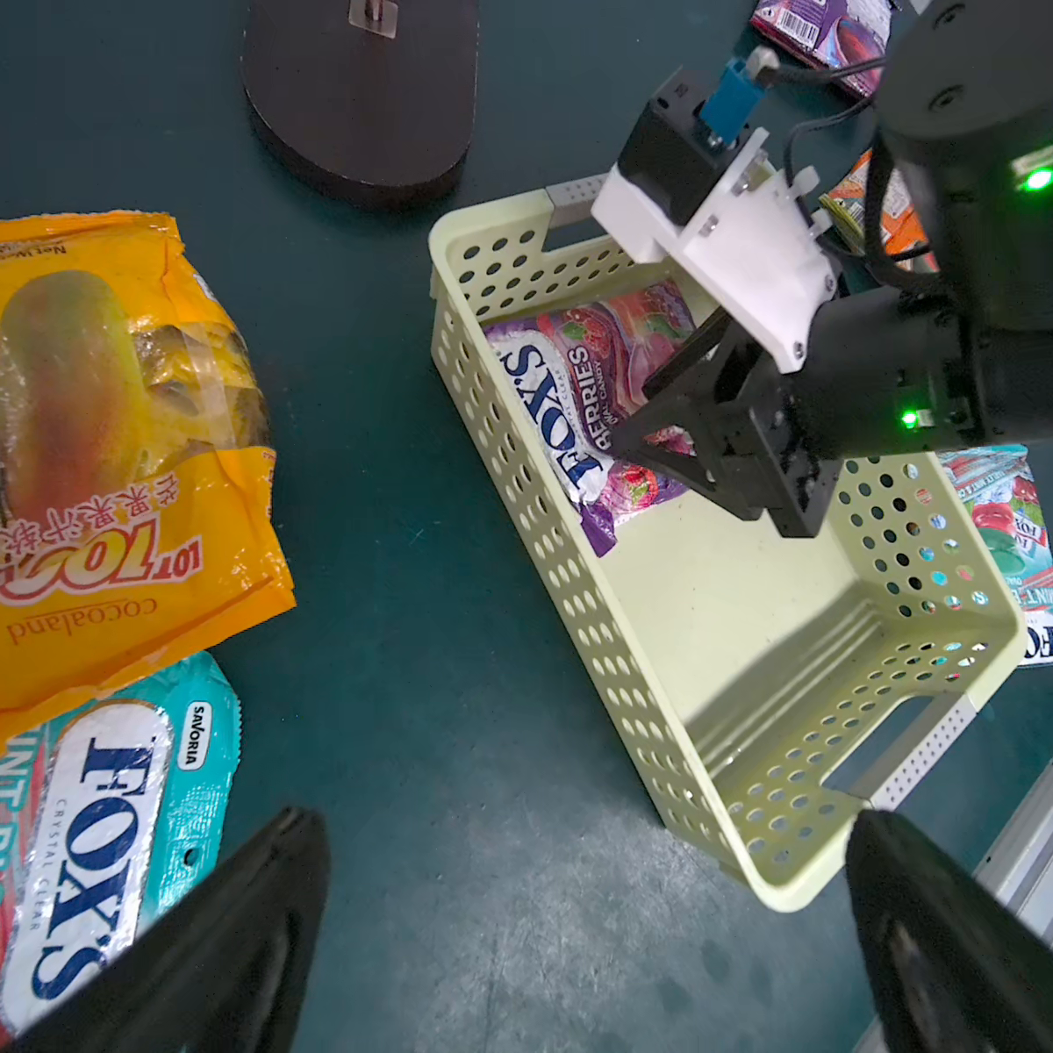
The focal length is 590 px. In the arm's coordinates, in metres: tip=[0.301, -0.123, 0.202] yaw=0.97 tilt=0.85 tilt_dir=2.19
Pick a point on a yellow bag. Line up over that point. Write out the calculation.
Yellow bag: pixel (16, 535)
Where the gripper would land: (434, 761)
Offset right in the image ≈ -0.150 m
Offset up in the image ≈ 0.073 m
Image right, in the arm's axes = (cos(yaw), sin(yaw)) = (cos(0.97), sin(0.97)) = (0.565, 0.825)
Image up, in the arm's axes = (-sin(yaw), cos(yaw)) = (-0.825, 0.565)
Move = offset right · image right + offset up · image up = -0.150 · (0.565, 0.825) + 0.073 · (-0.825, 0.565) = (-0.145, -0.083) m
New position = tip + move = (0.301, -0.123) + (-0.145, -0.083) = (0.156, -0.206) m
Length of the move = √((-0.145)² + (-0.083)²) = 0.167 m
Lined up before moving (within 0.02 m)? 0.167 ≥ 0.02, so no
